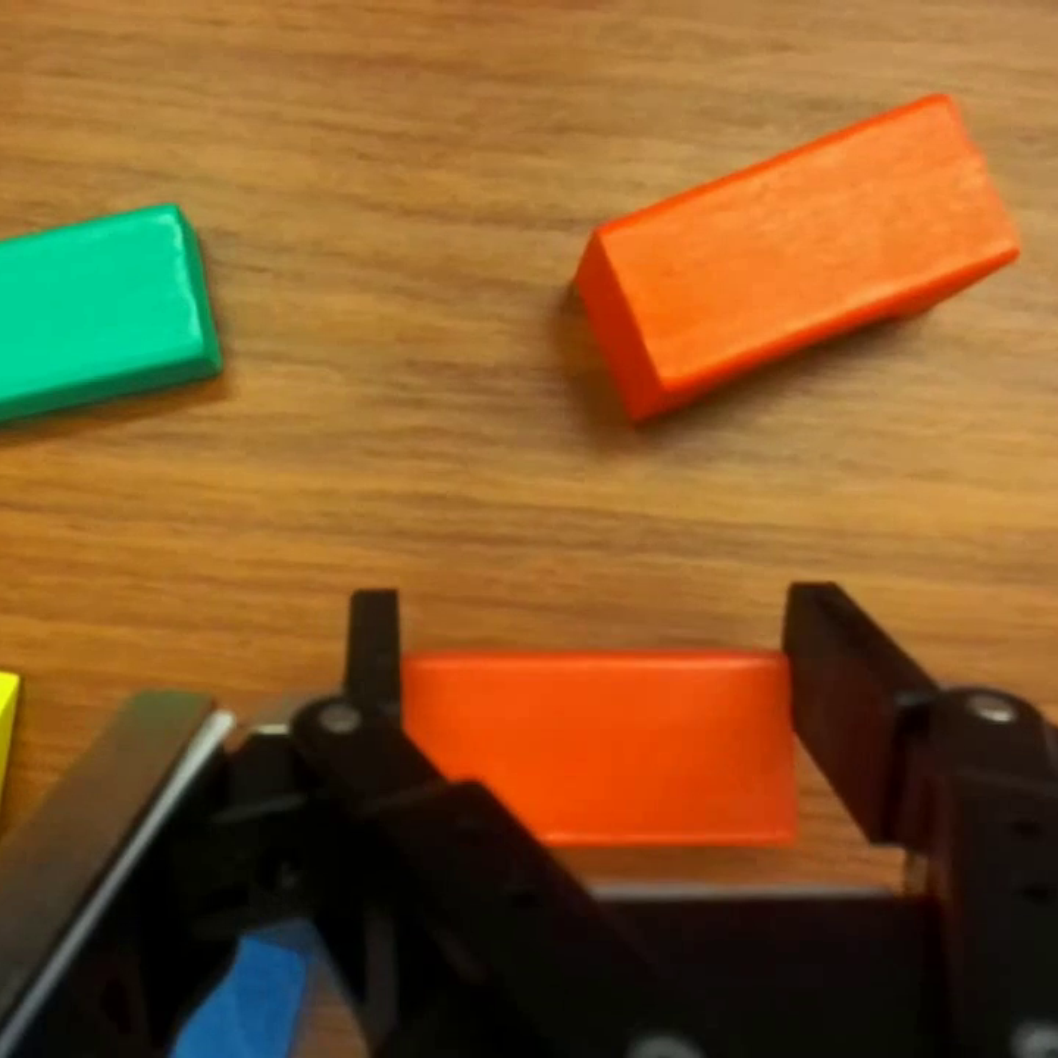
(1) Bucketing x into two bins where bin 0 is the left half, which does the orange block at pixel (838, 237) fall in, column 0 or column 1?
Solution: column 1
(2) If someone blew on the orange block at pixel (838, 237) from the side facing away from the middle of the photo, which way would it drift in the image, right or left?
Solution: left
